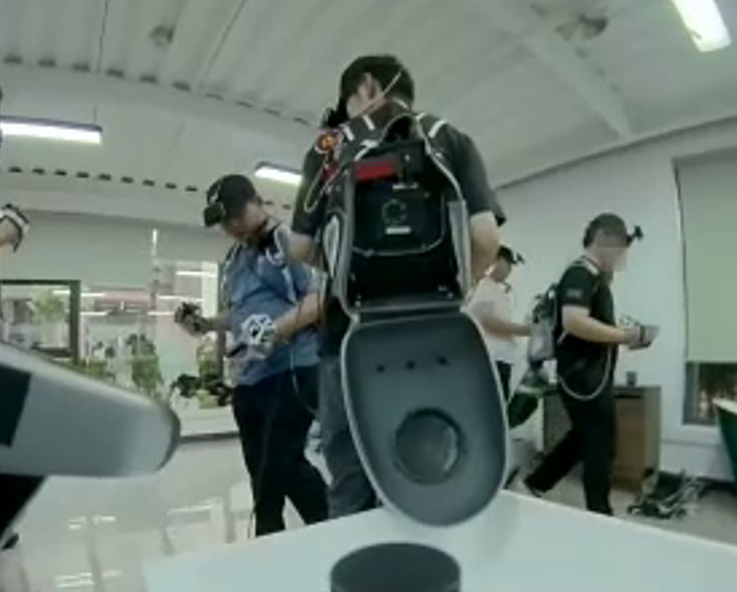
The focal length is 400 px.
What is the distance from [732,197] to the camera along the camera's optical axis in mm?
2423

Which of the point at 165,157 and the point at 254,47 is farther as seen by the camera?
the point at 165,157

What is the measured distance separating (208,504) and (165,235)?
126.30 inches

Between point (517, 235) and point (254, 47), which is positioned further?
point (517, 235)

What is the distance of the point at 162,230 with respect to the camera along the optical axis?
4.449m

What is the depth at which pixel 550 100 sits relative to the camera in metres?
2.931

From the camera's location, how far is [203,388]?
4481 millimetres

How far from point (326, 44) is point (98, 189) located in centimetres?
304.3

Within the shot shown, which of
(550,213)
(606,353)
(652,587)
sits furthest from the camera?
(550,213)

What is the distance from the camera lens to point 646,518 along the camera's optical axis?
1722 millimetres

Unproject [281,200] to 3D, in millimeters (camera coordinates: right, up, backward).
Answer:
(-1009, 1117, -4781)

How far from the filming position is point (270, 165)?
3.392 meters

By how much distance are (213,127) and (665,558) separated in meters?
3.578

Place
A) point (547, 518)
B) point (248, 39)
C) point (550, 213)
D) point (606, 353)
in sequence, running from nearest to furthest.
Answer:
point (547, 518), point (606, 353), point (248, 39), point (550, 213)

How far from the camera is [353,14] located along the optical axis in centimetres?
228.0

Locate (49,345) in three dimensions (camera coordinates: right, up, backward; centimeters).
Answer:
(-339.2, -37.3, -377.9)

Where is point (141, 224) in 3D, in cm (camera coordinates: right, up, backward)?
(-252.1, 86.4, -437.3)

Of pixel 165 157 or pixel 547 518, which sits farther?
pixel 165 157

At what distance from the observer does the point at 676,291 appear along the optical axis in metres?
2.670

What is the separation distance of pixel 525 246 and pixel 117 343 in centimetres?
434.7

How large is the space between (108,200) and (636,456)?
5.368 m

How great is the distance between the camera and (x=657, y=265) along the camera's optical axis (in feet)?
9.223

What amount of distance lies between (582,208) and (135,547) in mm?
4065
